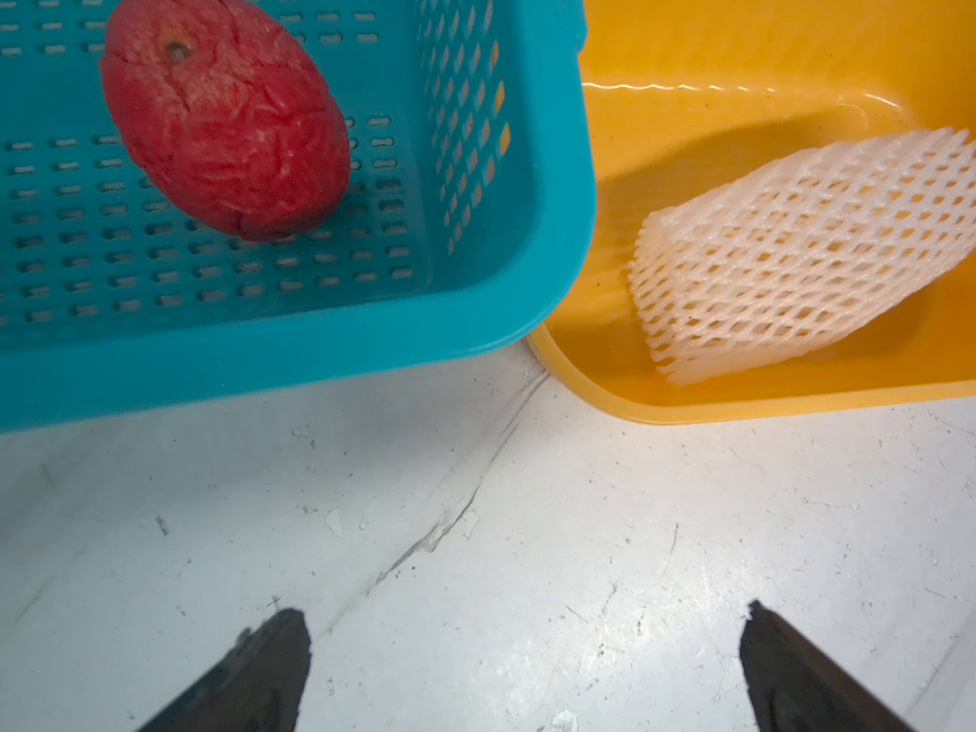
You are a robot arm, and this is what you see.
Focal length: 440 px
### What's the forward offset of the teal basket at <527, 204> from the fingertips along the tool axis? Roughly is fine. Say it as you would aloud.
four centimetres

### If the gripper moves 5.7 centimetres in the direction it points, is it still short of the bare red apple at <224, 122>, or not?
yes

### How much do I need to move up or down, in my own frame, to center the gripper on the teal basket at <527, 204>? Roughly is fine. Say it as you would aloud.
up by eight centimetres

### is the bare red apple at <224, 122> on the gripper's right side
no

